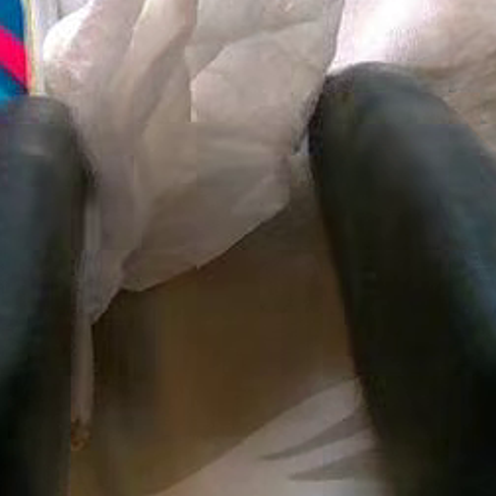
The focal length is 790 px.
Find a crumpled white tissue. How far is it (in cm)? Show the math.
Pixel: (197, 22)
Opposite edges: (75, 118), (325, 71)
Size in the image = √((325 - 75)² + (118 - 71)²) = 254 px
True size ≈ 3.1 cm
Depth = focal length · true size / size in the image = 790 · 3.1 / 254 = 9.6 cm
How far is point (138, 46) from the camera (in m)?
0.088
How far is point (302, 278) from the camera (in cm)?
9.6
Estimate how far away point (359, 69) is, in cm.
9.6
